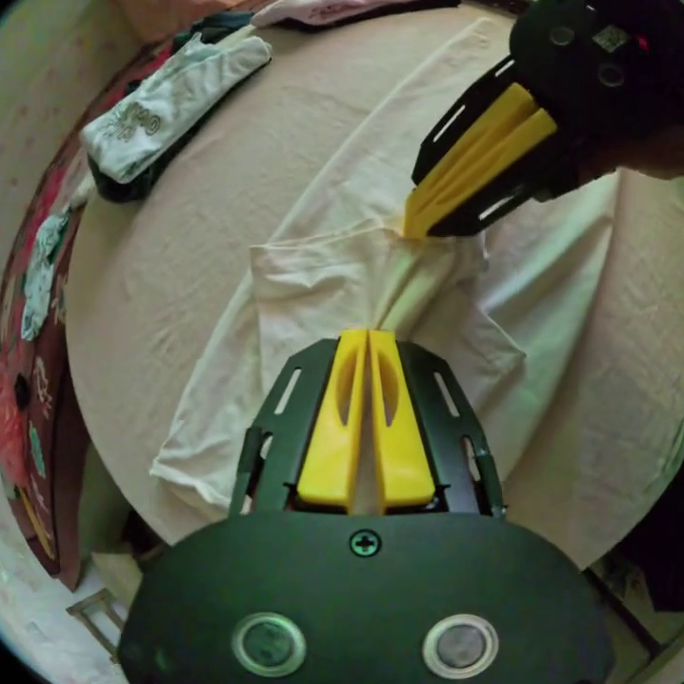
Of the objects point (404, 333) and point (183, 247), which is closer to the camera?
point (404, 333)

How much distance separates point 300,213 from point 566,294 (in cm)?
21.8

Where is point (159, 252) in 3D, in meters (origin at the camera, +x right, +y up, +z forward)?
(-0.200, 0.093, 0.244)

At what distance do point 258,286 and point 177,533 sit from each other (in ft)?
0.884

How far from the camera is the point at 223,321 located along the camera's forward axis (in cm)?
21.2

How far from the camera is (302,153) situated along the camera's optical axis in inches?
8.47

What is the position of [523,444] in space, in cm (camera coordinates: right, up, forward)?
(12.3, -7.2, 14.9)

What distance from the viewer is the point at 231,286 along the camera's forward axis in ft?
0.704

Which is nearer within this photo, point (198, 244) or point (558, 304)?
point (558, 304)

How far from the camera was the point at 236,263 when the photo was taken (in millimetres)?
216

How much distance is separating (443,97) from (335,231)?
190mm

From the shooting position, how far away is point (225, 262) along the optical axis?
0.219m

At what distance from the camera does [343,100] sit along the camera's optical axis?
21.4cm

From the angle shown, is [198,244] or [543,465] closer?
[543,465]

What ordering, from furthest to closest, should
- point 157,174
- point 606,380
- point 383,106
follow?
1. point 157,174
2. point 383,106
3. point 606,380

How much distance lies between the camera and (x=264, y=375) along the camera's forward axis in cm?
19.5

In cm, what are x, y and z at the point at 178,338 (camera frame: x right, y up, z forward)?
(-15.1, 0.2, 22.3)

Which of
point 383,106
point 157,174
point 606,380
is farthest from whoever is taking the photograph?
point 157,174

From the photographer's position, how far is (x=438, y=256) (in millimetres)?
163

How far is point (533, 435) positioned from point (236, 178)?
0.343 m

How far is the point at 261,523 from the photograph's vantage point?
0.050m

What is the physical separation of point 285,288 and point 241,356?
0.064 metres
